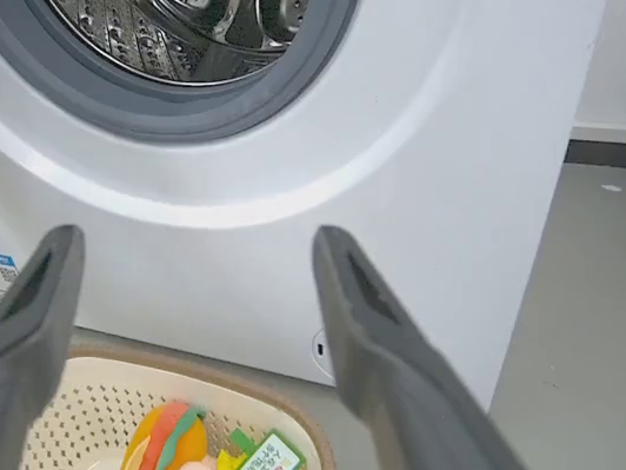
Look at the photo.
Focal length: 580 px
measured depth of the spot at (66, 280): 92 mm.
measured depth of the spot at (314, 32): 402 mm.
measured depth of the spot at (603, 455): 632 mm.
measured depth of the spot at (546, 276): 810 mm.
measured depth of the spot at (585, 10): 348 mm.
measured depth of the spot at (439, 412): 80 mm.
